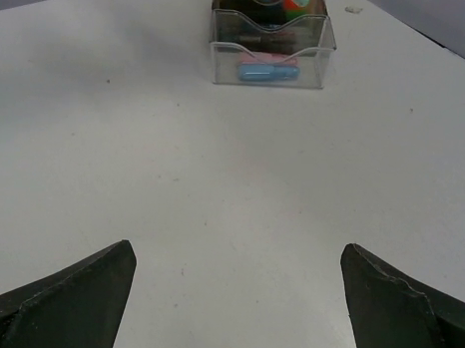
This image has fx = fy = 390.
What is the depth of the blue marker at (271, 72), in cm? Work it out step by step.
Physical size ≈ 8.3 cm
Endpoints: (238, 72), (298, 72)
Size in the image = 298 − 238 = 60 px
Distance = focal length × physical size ÷ size in the image = 390 × 8.3 ÷ 60 = 54.0 cm
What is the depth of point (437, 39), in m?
0.666
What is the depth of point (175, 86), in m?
0.524
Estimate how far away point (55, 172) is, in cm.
42.3
